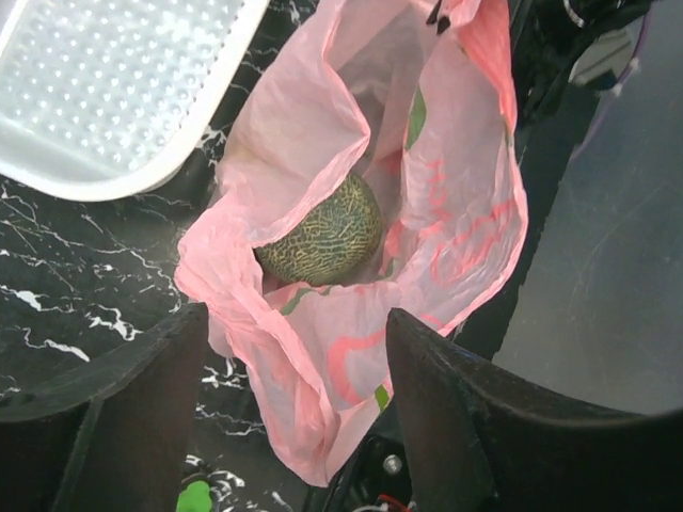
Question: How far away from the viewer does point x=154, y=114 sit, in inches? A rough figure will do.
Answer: 18 inches

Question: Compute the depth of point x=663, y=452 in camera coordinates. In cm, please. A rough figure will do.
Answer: 4 centimeters

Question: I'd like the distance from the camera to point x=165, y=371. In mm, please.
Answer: 103 millimeters

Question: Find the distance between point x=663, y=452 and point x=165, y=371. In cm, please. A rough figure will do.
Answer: 9 centimeters

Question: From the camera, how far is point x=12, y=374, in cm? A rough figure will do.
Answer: 44 centimeters

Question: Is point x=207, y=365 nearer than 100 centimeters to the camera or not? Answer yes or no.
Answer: yes

